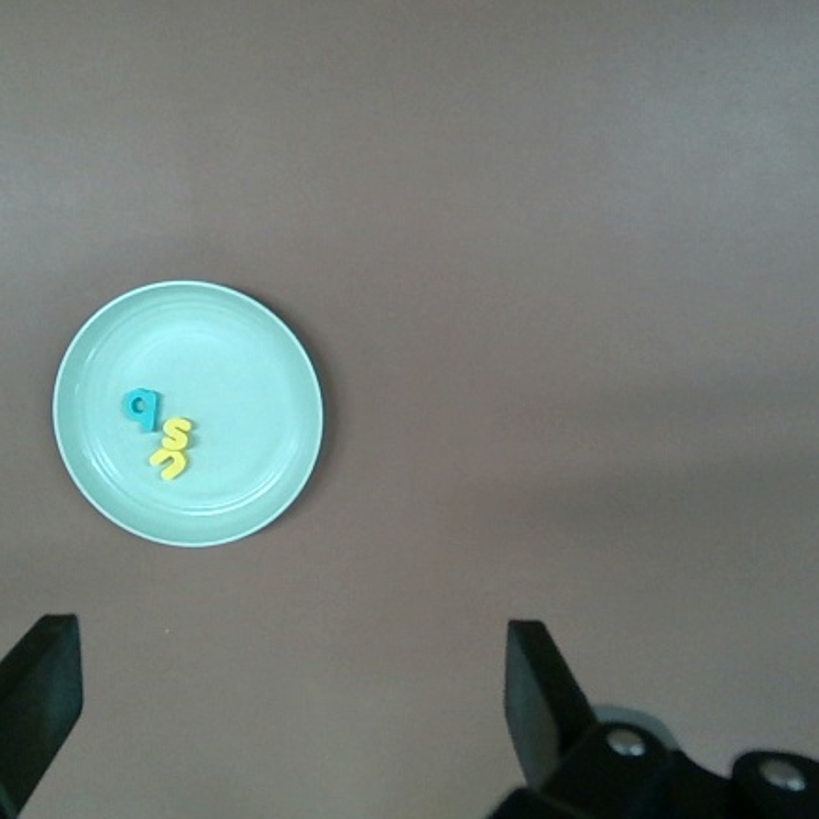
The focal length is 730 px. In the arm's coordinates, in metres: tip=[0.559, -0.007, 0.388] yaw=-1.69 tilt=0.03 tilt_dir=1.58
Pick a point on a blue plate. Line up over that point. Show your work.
Blue plate: at (227, 368)
Spot straight below the gripper: (341, 389)
Error right in the picture ≈ -0.086 m
Error up in the picture ≈ 0.018 m
Picture right, in the arm's axes = (cos(yaw), sin(yaw)) = (cos(-1.69), sin(-1.69)) = (-0.119, -0.993)
Picture up, in the arm's axes = (-sin(yaw), cos(yaw)) = (0.993, -0.119)
Move = error right × picture right + error up × picture up = -0.086 × (-0.119, -0.993) + 0.018 × (0.993, -0.119) = (0.028, 0.083) m
New position = tip + move = (0.559, -0.007) + (0.028, 0.083) = (0.587, 0.076) m
Length of the move = √(0.028² + 0.083²) = 0.088 m
Lined up before the move (within 0.02 m)? 0.088 ≥ 0.02, so no
